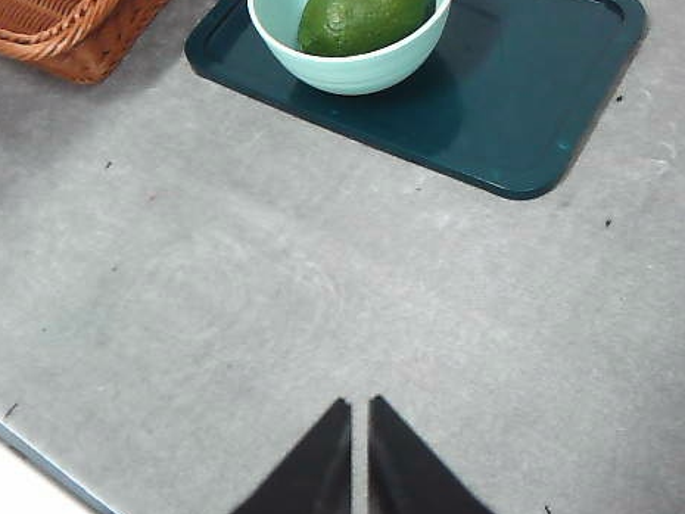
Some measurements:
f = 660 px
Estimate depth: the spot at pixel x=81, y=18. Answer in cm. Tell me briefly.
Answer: The distance between the lens and the spot at pixel x=81, y=18 is 40.1 centimetres.
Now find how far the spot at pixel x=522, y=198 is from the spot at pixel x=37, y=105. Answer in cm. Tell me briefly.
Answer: Between the spot at pixel x=37, y=105 and the spot at pixel x=522, y=198, the distance is 32.9 centimetres.
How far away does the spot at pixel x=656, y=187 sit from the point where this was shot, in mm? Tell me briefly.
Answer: The camera is separated from the spot at pixel x=656, y=187 by 356 millimetres.
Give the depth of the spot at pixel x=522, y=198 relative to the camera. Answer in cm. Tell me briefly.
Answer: Relative to the camera, the spot at pixel x=522, y=198 sits at a depth of 36.3 centimetres.
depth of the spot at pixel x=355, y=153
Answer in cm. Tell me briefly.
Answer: In camera coordinates, the spot at pixel x=355, y=153 has a depth of 40.0 centimetres.
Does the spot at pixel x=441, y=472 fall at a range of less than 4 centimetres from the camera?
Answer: No
